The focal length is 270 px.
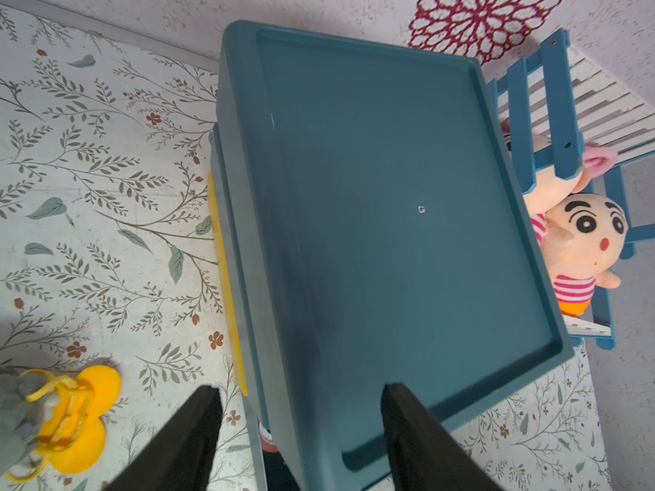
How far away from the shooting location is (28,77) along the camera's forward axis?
267mm

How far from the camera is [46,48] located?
279 mm

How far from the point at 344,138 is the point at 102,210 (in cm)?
27.7

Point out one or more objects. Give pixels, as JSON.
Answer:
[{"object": "red ring", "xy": [268, 438]}]

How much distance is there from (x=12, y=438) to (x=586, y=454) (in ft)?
2.614

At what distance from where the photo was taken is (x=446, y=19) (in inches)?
14.28

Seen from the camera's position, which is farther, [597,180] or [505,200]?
[597,180]

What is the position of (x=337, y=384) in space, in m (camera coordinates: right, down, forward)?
(0.004, 0.056, 0.119)

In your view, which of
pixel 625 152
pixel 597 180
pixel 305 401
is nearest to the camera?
pixel 305 401

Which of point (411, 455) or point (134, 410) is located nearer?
point (411, 455)

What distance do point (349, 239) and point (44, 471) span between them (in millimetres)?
323

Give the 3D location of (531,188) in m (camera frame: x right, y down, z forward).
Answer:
(0.220, -0.059, 0.315)

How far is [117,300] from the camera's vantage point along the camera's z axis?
264mm

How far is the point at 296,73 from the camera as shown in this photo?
0.143 m

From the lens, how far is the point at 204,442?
85mm

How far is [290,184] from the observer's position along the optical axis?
128 mm

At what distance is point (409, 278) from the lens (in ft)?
0.487

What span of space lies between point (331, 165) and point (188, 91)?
0.997 feet
